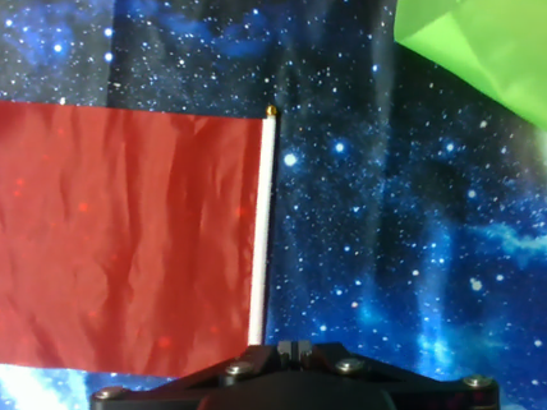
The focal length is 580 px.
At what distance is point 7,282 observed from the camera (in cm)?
45.1

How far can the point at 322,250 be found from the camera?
0.43 meters

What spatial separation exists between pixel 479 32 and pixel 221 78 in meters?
0.19

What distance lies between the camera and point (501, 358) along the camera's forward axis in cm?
42.8

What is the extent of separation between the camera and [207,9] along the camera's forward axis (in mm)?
432

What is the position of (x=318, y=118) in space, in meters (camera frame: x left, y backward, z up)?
(-0.034, -0.430, 0.065)

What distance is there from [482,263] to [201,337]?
8.62 inches

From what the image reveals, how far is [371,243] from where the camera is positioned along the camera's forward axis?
0.43m

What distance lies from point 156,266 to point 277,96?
0.16 m

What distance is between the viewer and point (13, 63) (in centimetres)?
44.4

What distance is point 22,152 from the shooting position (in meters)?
0.45

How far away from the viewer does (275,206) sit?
435 millimetres

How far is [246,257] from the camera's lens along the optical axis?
43.8 centimetres

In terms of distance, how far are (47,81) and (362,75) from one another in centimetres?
23.6

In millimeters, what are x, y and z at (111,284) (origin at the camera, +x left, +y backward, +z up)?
(122, -446, -60)

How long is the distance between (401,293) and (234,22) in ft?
0.78

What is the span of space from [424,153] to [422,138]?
0.01 meters

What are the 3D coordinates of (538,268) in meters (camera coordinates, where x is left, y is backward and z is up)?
(-0.198, -0.424, -0.048)
